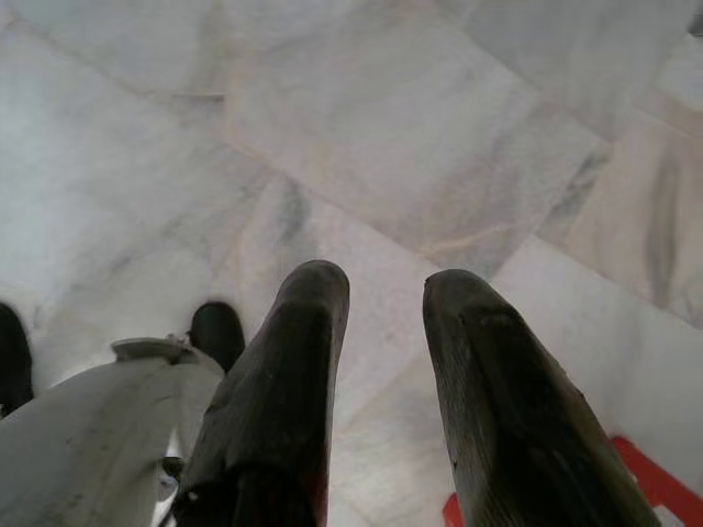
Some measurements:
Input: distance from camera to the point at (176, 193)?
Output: 61.4 cm, roughly.
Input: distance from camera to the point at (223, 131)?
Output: 61.9 cm, roughly.
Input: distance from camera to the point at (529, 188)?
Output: 70.0 cm, roughly.
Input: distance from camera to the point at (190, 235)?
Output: 62.0 cm, roughly.
